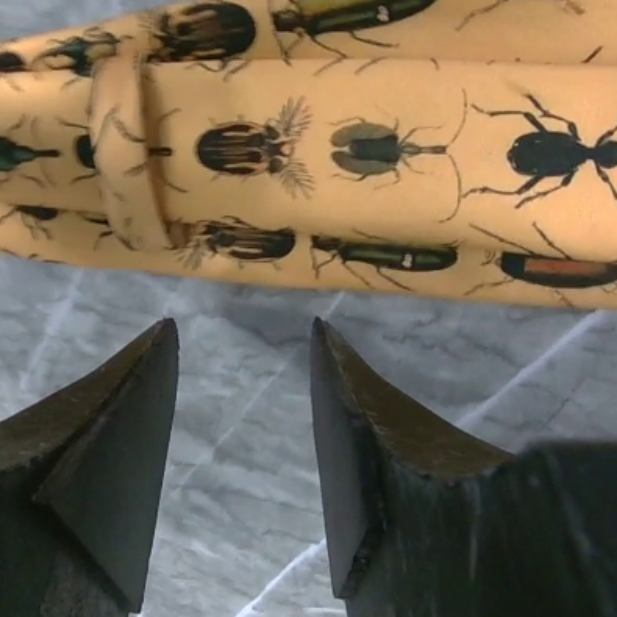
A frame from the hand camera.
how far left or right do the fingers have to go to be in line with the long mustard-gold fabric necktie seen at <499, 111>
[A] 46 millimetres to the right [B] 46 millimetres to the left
A
